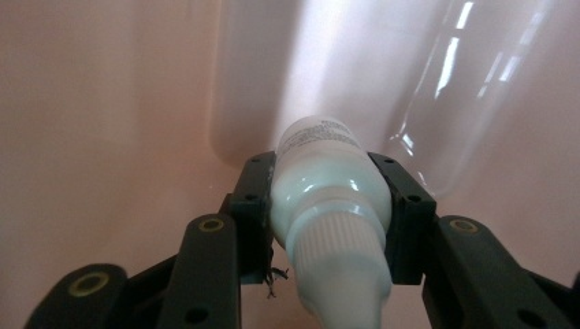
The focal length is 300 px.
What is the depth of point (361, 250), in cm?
6.0
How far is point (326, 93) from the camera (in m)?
0.15
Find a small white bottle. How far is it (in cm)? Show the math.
Pixel: (331, 195)
Edges: (271, 222), (389, 222)
Apparent span = 389 - 271 = 118 px
Physical span ~ 3.1 cm
Distance from the camera = focal length * physical span / apparent span = 300 * 3.1 / 118 = 7.9 cm
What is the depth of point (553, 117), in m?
0.14
